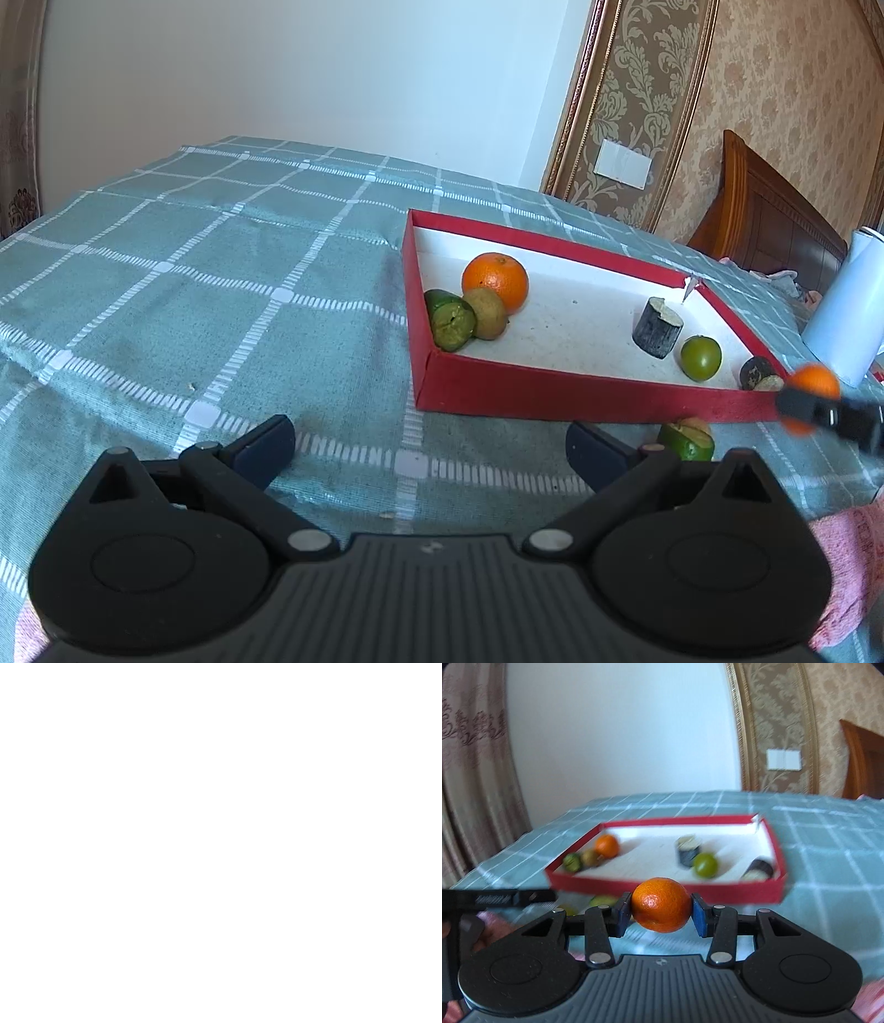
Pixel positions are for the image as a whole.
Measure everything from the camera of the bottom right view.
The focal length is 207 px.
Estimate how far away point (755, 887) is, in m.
0.189
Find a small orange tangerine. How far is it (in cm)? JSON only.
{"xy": [661, 904], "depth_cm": 11.3}
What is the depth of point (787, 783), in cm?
78.2
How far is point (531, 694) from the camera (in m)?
0.757
